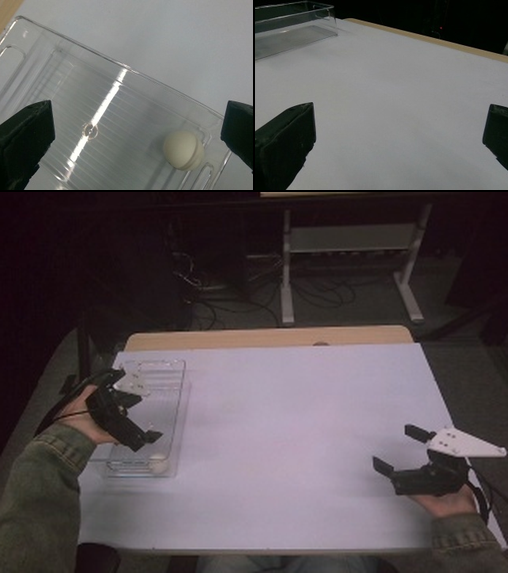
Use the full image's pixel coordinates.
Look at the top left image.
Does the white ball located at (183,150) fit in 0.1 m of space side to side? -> Yes.
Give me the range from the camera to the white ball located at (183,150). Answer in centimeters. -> 17 cm.
